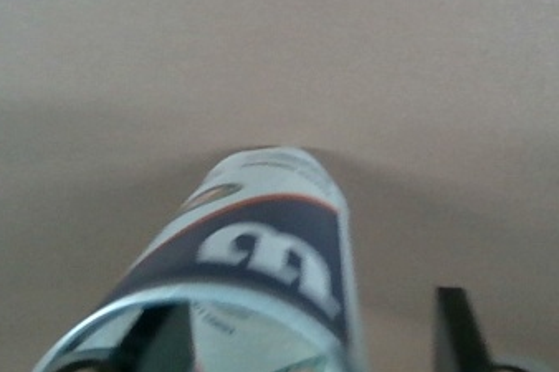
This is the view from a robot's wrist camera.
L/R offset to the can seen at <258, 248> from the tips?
1.3 cm left

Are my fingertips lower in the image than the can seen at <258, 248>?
yes

